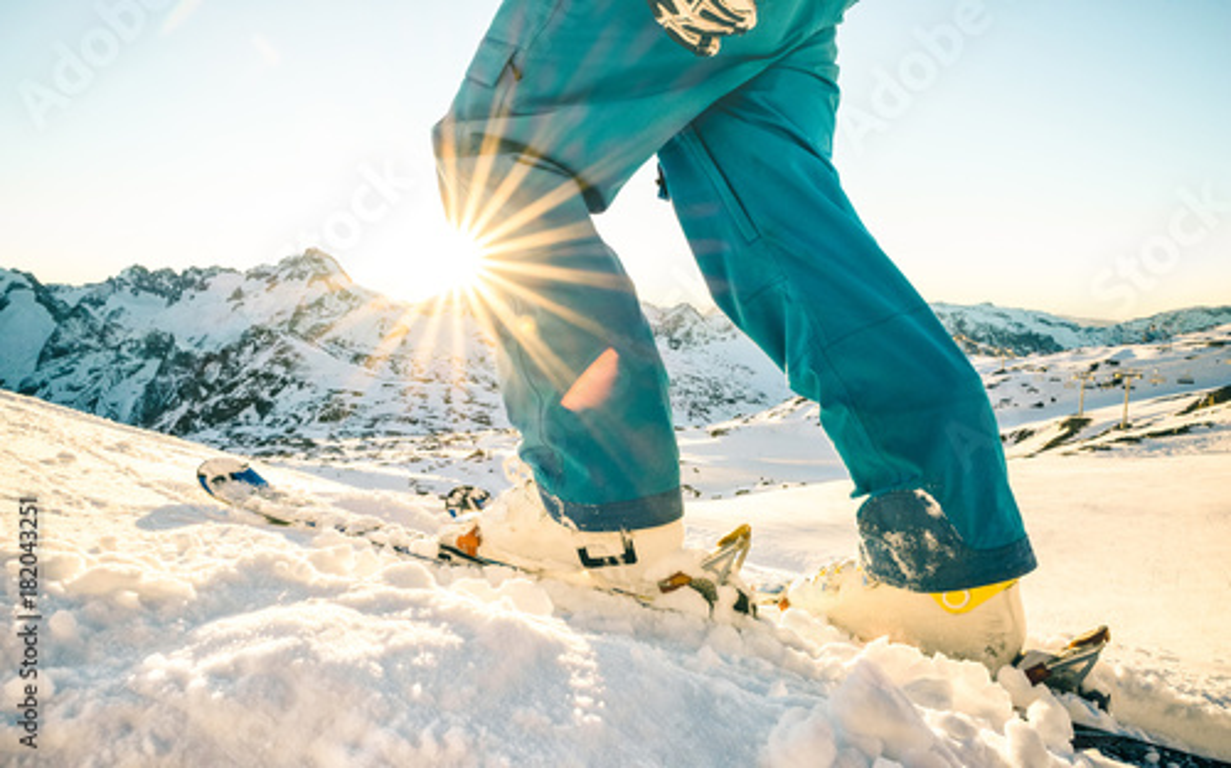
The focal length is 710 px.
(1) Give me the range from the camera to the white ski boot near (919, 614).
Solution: The depth is 82.8 cm.
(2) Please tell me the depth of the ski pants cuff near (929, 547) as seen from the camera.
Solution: Depth: 78.5 cm.
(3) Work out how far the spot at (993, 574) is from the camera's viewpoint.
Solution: Maybe 76.2 cm.
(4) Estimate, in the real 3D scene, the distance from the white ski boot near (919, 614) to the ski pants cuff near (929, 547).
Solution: That's roughly 9.8 cm.
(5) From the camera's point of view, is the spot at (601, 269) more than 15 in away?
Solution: yep
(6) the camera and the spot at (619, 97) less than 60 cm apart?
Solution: nope
